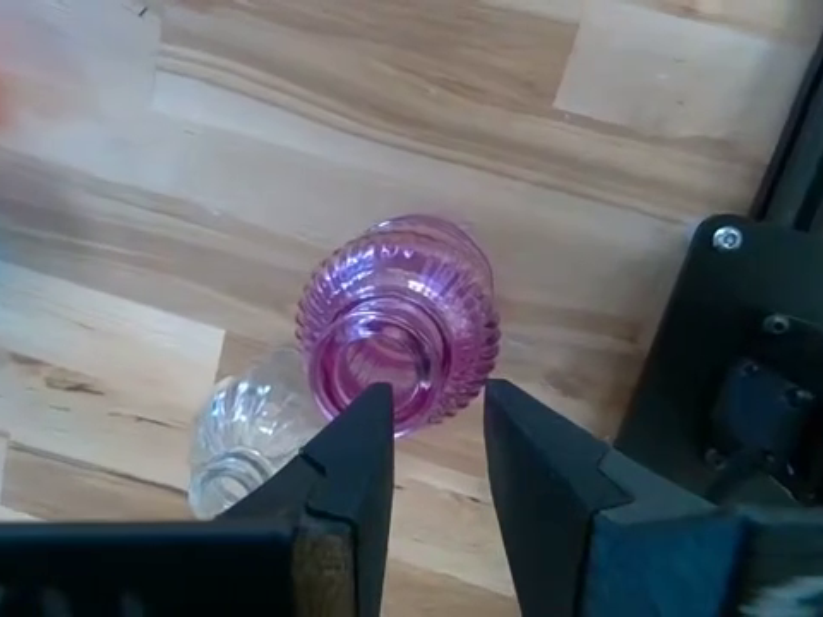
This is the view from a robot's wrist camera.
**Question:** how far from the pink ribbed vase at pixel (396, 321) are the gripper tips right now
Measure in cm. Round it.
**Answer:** 3

